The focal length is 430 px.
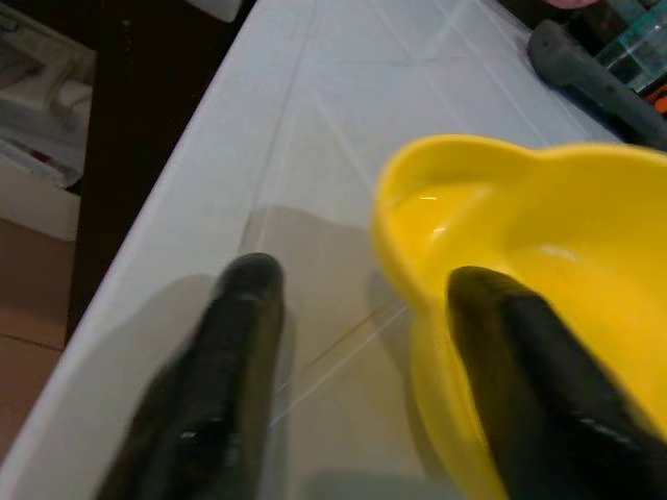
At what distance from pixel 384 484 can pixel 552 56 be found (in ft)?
1.39

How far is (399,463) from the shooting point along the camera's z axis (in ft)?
0.42

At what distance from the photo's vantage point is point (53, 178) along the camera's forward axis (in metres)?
0.68

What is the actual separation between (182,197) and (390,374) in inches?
3.54

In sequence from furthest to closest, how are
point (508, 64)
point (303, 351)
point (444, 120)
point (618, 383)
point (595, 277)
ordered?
point (508, 64) → point (444, 120) → point (595, 277) → point (303, 351) → point (618, 383)

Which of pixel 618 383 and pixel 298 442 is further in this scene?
pixel 298 442

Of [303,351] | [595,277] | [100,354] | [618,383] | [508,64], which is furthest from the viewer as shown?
[508,64]

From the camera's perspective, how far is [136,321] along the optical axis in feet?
0.36

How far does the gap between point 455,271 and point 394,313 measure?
0.181ft

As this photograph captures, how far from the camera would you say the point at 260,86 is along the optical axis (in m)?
0.18

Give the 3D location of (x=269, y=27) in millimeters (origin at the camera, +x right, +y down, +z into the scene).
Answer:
(-34, -113, 211)

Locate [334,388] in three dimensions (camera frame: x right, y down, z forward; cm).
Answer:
(-0.1, 4.2, 12.8)

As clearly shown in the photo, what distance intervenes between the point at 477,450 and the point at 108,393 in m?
0.08

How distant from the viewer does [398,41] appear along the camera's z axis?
0.935 ft

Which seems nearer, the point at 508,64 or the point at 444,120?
the point at 444,120

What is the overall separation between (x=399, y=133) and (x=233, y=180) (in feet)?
0.36

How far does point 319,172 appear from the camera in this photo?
17.6 cm

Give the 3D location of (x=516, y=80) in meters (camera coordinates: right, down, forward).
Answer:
(0.163, -0.155, 0.381)

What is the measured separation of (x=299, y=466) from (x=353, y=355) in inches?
1.53

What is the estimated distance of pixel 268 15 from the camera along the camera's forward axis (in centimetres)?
21.7

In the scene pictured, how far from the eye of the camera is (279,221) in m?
0.15

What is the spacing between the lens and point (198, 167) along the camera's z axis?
5.67 inches

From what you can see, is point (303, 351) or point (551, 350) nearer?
point (551, 350)
